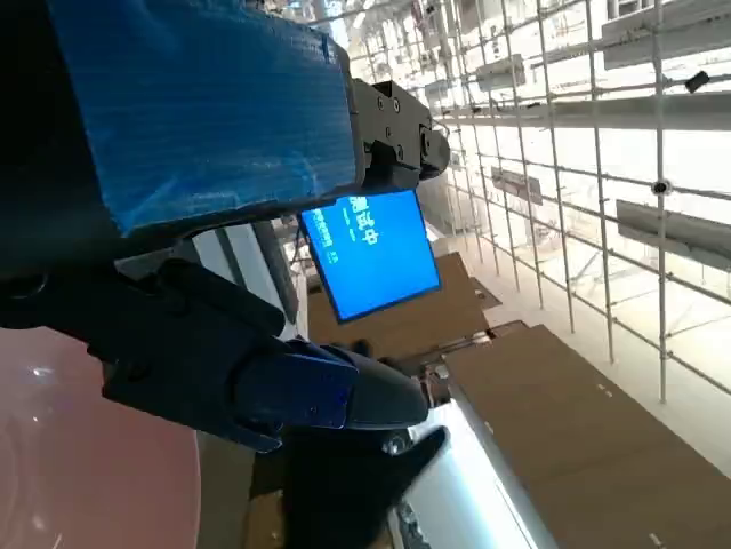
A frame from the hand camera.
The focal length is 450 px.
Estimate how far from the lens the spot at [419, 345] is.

3.90 meters.

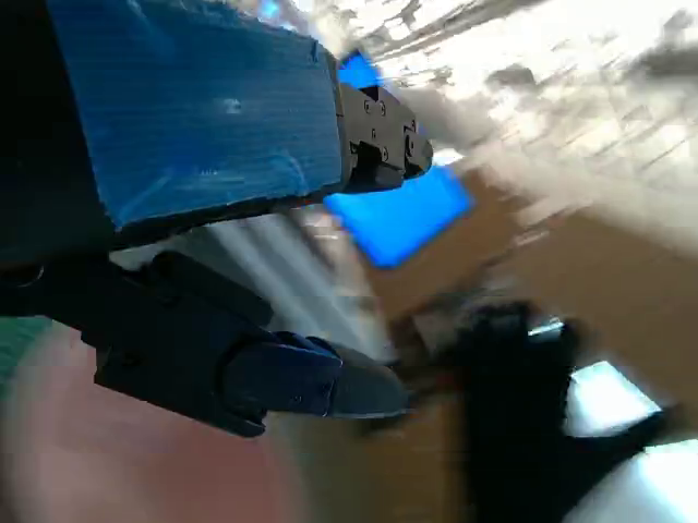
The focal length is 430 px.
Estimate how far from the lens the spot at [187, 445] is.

0.35 meters.

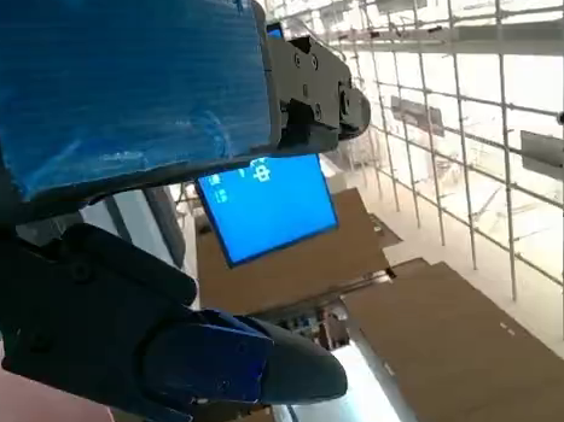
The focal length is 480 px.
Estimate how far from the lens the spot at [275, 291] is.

3.80 meters.

